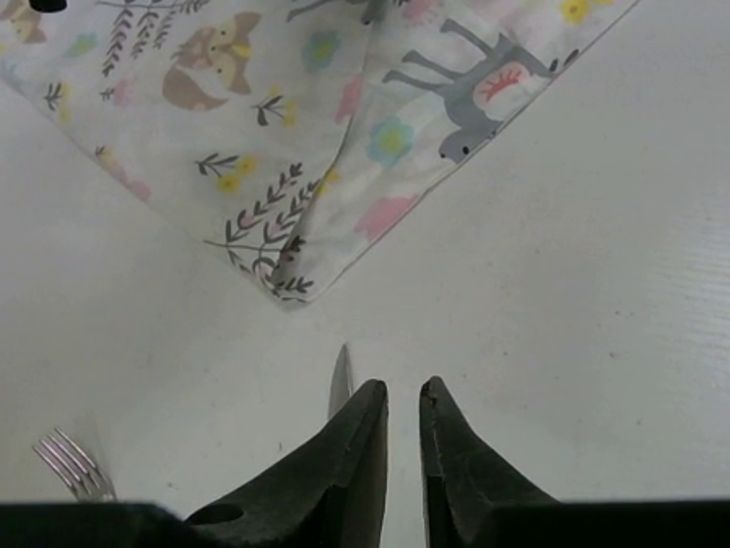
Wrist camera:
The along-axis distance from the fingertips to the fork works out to 84 millimetres.
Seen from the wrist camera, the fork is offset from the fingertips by 193 millimetres left.
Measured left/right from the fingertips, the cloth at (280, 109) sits 76 millimetres left.
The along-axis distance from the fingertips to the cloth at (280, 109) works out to 238 millimetres.
